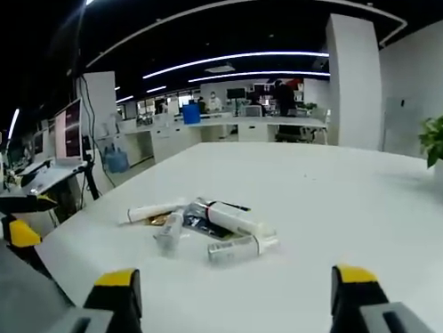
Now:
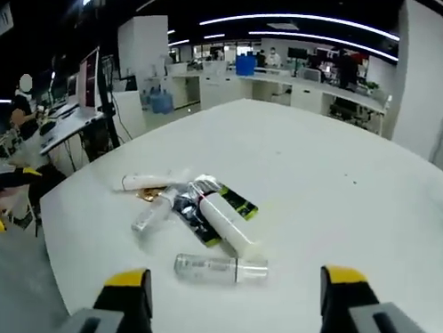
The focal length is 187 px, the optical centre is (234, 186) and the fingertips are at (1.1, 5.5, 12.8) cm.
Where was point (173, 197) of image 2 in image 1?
[182, 214]
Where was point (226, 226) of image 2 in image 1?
[236, 219]
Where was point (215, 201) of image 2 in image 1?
[219, 207]
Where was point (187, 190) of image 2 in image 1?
[190, 208]
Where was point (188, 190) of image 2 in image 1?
[191, 209]
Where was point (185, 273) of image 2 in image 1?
[219, 256]
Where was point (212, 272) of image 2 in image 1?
[240, 248]
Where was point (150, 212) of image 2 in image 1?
[169, 226]
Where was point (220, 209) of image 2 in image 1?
[225, 211]
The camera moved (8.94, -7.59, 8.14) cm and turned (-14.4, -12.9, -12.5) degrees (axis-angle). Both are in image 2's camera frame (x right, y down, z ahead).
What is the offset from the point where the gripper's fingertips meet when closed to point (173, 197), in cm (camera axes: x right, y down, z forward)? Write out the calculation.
In image 1: (182, 214)
Lens distortion: small
Corrected for the turn = (182, 214) rotated by (14.4, 12.9, 12.5) degrees = (226, 160)
Shift in x = 226 - 173 = 53 px
Pixels from centre = 226 - 234 = -8 px
Depth = (focal length · move right - pixels from centre · move ahead) / shift = (187 · 8.94 - (-8) · 8.14) / 53 = (1671.78 - (-65.12)) / 53 = 1736.9 / 53 = 32.8 cm
Right of the camera ≈ -11.3 cm
Down from the camera ≈ 1.9 cm
Offset = (right, down, depth) - fingertips = (-11.3, 1.9, 32.8) - (1.1, 5.5, 12.8) = (-12.4, -3.6, 20.0) cm
Between the fingers? no
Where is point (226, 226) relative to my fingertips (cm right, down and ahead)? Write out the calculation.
In image 1: (236, 219)
Lens distortion: small
Corrected for the turn = (236, 219) rotated by (14.4, 12.9, 12.5) degrees = (276, 176)
Shift in x = 276 - 226 = 50 px
Pixels from centre = 276 - 234 = 42 px
Depth = (focal length · move right - pixels from centre · move ahead) / shift = (187 · 8.94 - 42 · 8.14) / 50 = (1671.78 - 341.88) / 50 = 1329.9 / 50 = 26.6 cm
Right of the camera = (x - centre x) · depth / focal length = (226 - 234) · 26.6 / 187 = -1.1 cm
Down from the camera = (y - centre y) · depth / focal length = (226 - 186) · 26.6 / 187 = 5.7 cm
Offset = (right, down, depth) - fingertips = (-1.1, 5.7, 26.6) - (1.1, 5.5, 12.8) = (-2.2, 0.2, 13.8) cm
Between the fingers? no
